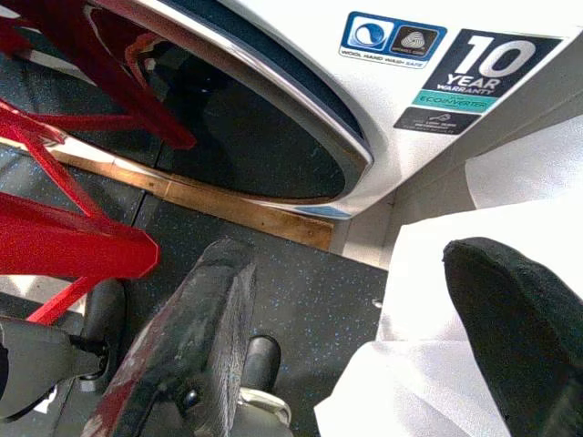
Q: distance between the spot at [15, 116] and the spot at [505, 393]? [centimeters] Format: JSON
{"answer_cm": 67.3}
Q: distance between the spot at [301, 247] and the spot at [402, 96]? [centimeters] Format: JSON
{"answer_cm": 45.8}
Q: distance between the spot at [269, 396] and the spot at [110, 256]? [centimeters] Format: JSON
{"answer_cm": 32.4}
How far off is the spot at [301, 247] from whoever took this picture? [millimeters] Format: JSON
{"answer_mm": 648}
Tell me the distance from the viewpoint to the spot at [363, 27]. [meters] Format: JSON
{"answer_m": 0.164}
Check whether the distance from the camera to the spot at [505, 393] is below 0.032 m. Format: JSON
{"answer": false}
